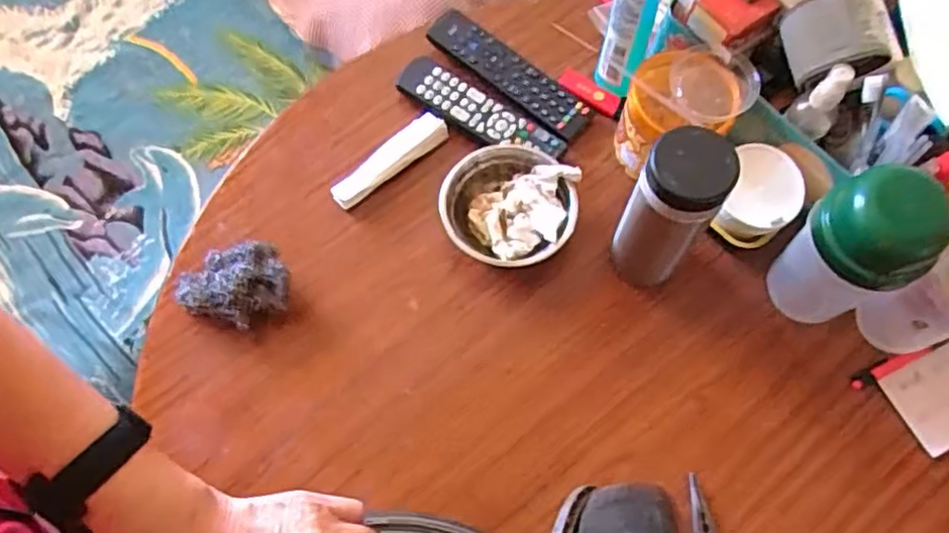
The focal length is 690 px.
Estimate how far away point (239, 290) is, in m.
0.61
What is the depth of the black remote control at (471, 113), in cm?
70.8
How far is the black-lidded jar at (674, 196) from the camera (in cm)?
58.1
